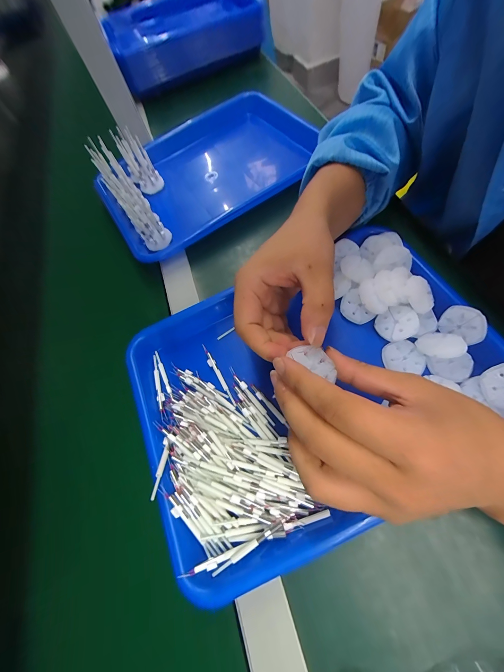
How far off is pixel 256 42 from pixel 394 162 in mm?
564

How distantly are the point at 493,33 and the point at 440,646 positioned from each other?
42.3 cm

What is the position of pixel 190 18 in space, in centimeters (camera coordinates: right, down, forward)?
(-14.3, -73.6, 60.2)

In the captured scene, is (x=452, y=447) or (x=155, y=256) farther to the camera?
(x=155, y=256)

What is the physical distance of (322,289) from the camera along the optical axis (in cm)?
18.6

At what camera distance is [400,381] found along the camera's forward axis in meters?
0.172

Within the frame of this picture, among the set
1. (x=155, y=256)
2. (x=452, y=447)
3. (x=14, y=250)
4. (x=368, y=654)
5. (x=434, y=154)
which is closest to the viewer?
(x=452, y=447)

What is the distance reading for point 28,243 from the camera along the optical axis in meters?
1.585

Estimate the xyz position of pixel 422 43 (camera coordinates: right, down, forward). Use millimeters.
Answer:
(153, -263, 234)

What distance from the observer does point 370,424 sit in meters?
0.138

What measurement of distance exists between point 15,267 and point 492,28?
6.931ft

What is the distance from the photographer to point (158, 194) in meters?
0.418

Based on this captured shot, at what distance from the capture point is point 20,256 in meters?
1.575

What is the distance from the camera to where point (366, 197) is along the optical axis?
0.932ft

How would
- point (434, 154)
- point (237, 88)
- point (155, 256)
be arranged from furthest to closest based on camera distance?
point (237, 88) > point (155, 256) > point (434, 154)

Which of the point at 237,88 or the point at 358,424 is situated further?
the point at 237,88

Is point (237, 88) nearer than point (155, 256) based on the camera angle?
No

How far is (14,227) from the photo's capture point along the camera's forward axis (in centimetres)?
150.8

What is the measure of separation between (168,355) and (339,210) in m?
0.236

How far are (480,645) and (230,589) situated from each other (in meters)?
0.177

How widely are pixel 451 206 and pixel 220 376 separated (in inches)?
11.57

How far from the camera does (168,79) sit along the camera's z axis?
1.791ft

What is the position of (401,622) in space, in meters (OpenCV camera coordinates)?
(0.109, 0.208, 0.189)
